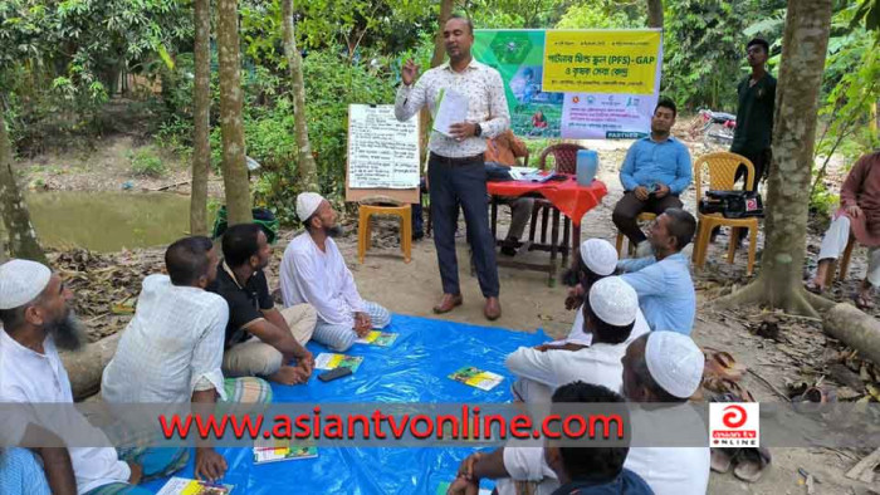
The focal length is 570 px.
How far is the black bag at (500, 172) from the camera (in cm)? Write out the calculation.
Edge pixels: (484, 169), (511, 169)
Real span parallel to the image plane ≈ 23.2 cm
Span in pixels = 511 − 484 = 27 px
Distance from the camera = focal length × real span ÷ span in pixels = 570 × 23.2 ÷ 27 = 489.8 cm
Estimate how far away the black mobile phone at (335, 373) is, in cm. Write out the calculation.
Edge pixels: (318, 379), (351, 368)
Real span parallel to the image plane ≈ 20.5 cm
Span in pixels = √((351 − 318)² + (379 − 368)²) = 35 px
Distance from the camera = focal length × real span ÷ span in pixels = 570 × 20.5 ÷ 35 = 333.9 cm
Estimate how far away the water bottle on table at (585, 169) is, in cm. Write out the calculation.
Edge pixels: (586, 148), (585, 186)
Real span parallel to the image plane ≈ 31.7 cm
Span in pixels = √((586 − 585)² + (186 − 148)²) = 38 px
Distance from the camera = focal length × real span ÷ span in pixels = 570 × 31.7 ÷ 38 = 475.5 cm
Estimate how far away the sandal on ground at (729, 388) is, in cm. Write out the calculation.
Edge pixels: (705, 390), (750, 391)
Real span parallel to the image plane ≈ 25.0 cm
Span in pixels = √((750 − 705)² + (391 − 390)²) = 45 px
Distance from the camera = focal length × real span ÷ span in pixels = 570 × 25.0 ÷ 45 = 316.7 cm
